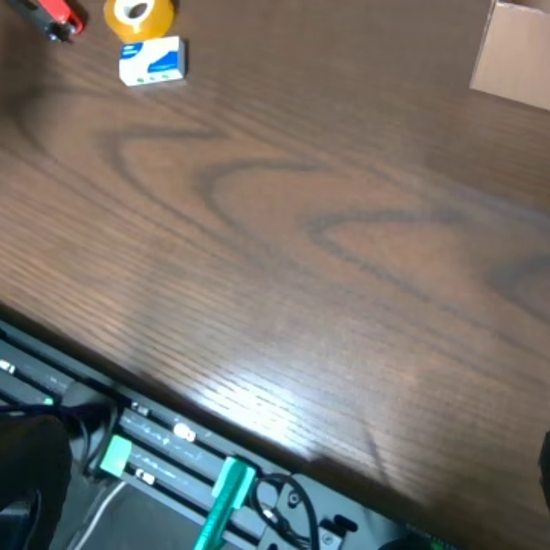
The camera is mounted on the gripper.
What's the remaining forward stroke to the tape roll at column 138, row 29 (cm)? 38.7
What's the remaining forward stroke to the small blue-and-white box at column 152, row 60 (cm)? 36.9
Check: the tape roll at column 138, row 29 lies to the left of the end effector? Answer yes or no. Yes.
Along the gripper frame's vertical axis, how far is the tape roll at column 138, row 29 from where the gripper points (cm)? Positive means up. 8.5
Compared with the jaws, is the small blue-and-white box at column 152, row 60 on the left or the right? left
